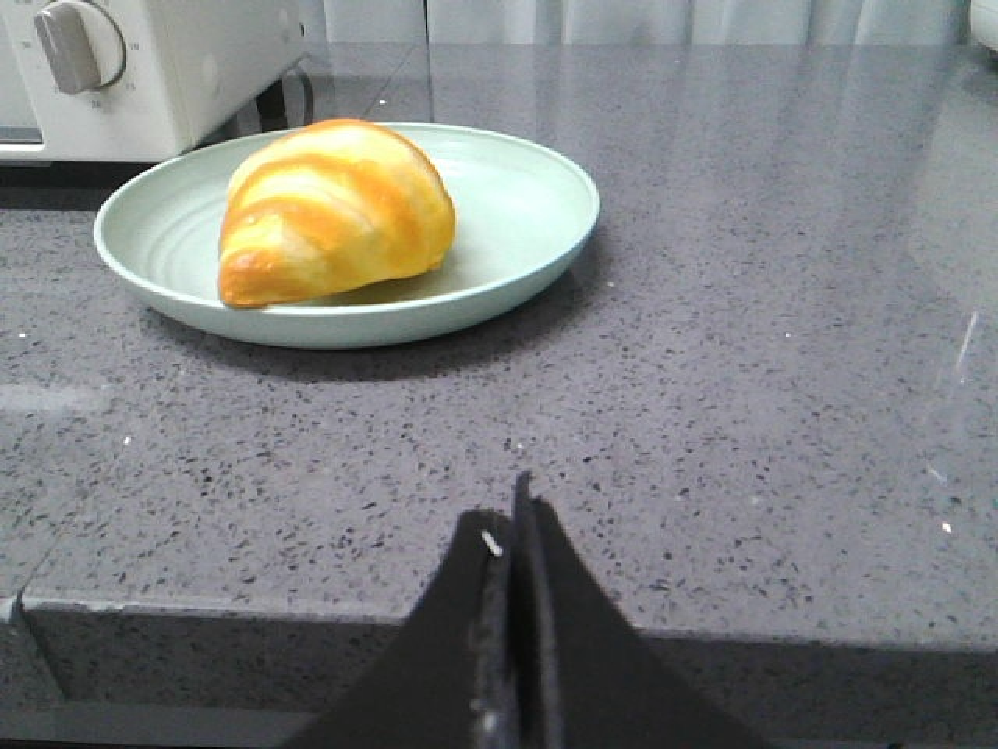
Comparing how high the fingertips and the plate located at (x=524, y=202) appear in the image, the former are lower.
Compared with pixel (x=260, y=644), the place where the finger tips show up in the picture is higher.
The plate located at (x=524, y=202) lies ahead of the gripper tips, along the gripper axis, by 256 mm.
